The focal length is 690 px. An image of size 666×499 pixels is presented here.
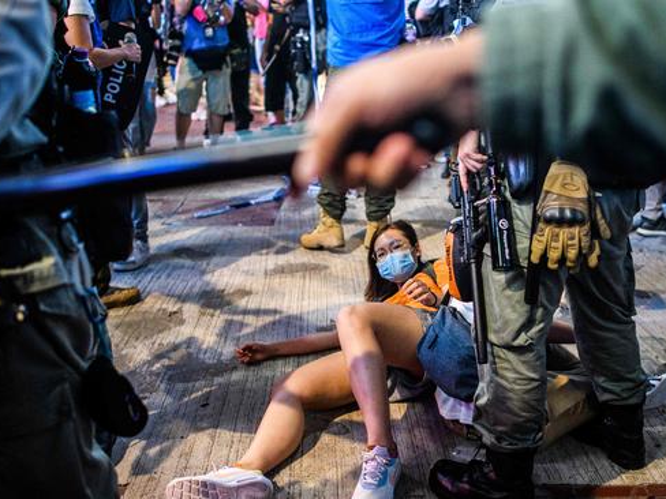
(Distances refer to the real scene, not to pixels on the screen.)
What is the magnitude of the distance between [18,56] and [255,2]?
20.7 feet

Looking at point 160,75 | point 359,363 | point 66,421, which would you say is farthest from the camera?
point 160,75

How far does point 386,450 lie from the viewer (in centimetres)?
230

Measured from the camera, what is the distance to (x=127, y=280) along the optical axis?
4.40 meters

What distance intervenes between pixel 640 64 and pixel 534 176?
1264mm

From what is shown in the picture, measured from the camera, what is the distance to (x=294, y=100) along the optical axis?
801 cm

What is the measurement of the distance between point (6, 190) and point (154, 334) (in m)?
2.71

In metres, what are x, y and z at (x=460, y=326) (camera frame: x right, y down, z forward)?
(0.46, 0.28, 2.46)

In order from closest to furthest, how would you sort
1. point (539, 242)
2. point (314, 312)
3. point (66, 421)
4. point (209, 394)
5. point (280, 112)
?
point (66, 421) → point (539, 242) → point (209, 394) → point (314, 312) → point (280, 112)

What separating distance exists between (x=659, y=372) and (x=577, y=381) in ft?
2.32

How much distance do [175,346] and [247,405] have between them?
0.72 meters

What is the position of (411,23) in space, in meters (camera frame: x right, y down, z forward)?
(0.69, -1.98, 6.05)

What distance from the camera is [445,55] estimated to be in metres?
0.83

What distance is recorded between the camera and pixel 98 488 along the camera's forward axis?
4.92 feet

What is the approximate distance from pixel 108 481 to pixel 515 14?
4.21 ft

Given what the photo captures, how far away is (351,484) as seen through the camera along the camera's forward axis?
7.76 feet

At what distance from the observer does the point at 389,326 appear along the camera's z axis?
264 centimetres

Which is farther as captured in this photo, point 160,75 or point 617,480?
point 160,75

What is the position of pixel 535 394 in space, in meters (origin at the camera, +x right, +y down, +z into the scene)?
(0.62, 0.44, 2.09)

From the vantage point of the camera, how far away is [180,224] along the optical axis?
18.5ft

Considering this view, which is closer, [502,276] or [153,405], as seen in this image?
[502,276]

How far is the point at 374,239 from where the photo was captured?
10.6 ft

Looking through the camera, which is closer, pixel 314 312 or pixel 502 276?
pixel 502 276
